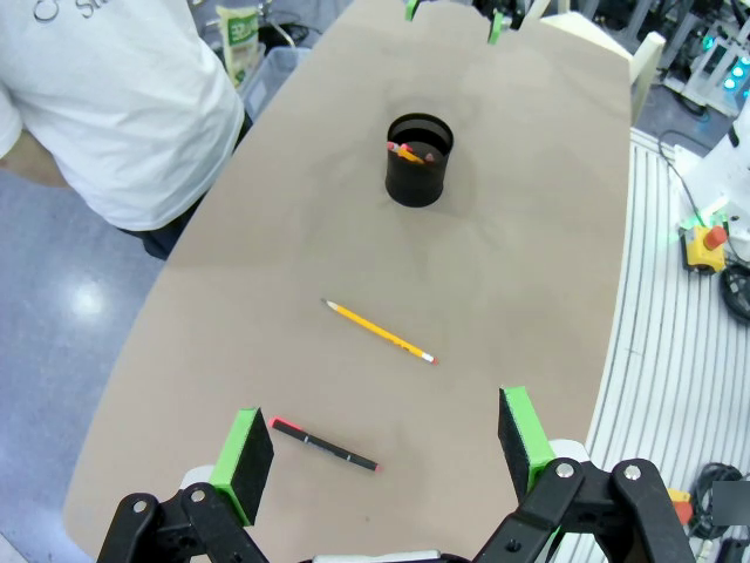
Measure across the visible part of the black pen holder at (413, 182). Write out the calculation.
Real size ≈ 12.5 cm
Opposite edges: (418, 207), (420, 114)
Size in pixels = √((420 - 418)² + (207 - 114)²) = 93 px
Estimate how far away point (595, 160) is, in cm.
61.2
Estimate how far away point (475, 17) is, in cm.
74.1
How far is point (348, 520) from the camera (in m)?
0.43
